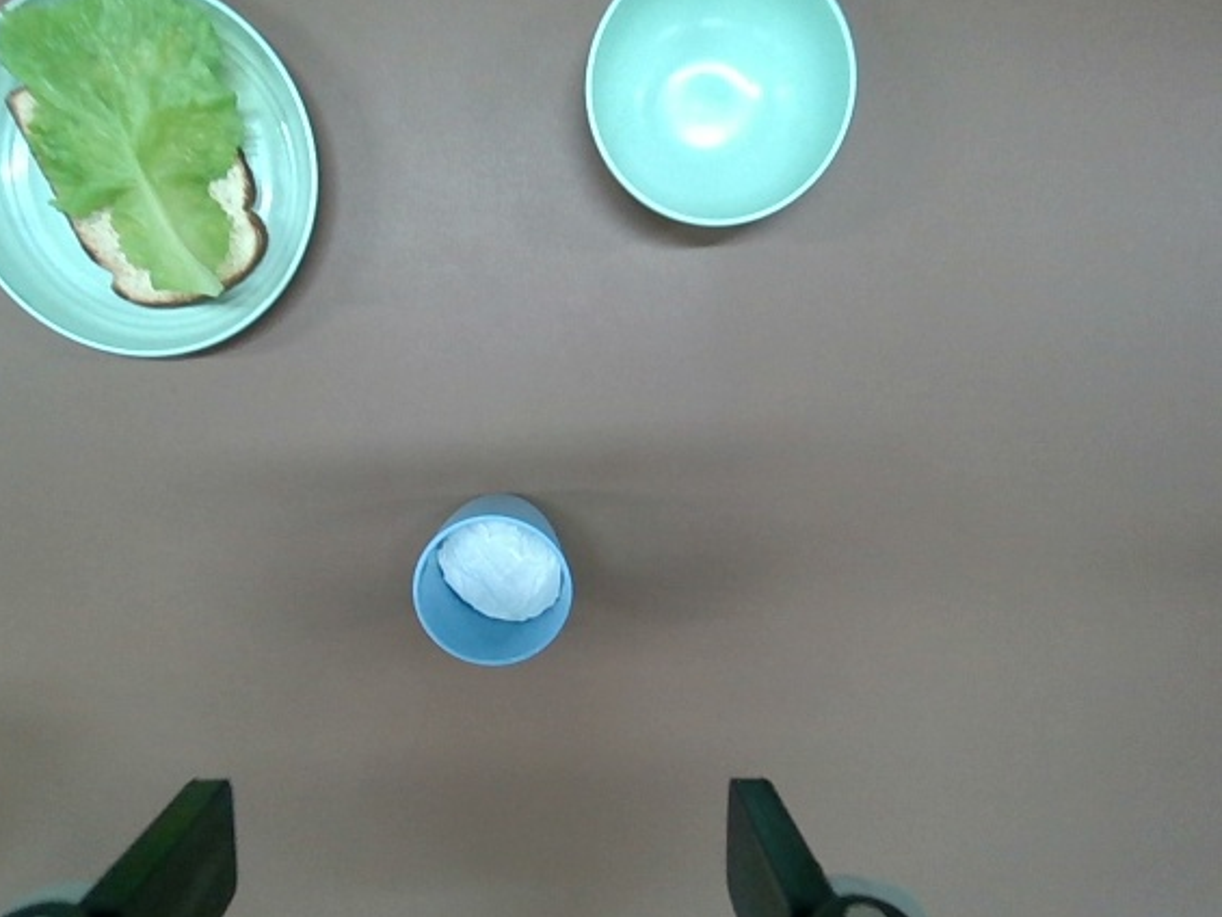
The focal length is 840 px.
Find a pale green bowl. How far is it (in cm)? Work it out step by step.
Pixel: (725, 59)
Endpoints: (587, 89), (855, 89)
Size in pixels = 855 - 587 = 268 px
Real size ~ 13.4 cm
Distance from the camera = focal length * real size / size in pixels = 840 * 13.4 / 268 = 42.0 cm
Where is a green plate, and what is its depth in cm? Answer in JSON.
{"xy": [22, 238], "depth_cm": 46.8}
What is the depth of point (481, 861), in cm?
56.3
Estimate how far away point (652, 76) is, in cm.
45.0
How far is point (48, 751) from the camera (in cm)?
54.5
